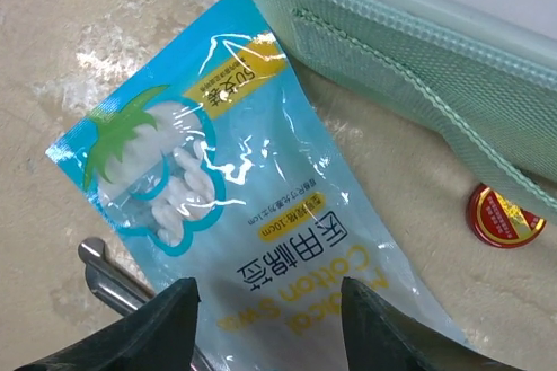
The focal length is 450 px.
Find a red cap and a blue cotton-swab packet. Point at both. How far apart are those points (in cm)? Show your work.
Red cap: pixel (505, 215), depth ~ 15.1 cm
Blue cotton-swab packet: pixel (229, 184), depth ~ 15.1 cm
Difference in the image plane ~ 9.5 cm
Depth difference = 15.1 - 15.1 = 0.0 cm
Distance = sqrt(difference in the image plane**2 + depth difference**2) = sqrt(9.5**2 + 0.0**2) = 9.5 cm
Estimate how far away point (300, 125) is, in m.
0.14
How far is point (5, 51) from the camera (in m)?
0.17
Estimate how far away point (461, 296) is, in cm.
16.5
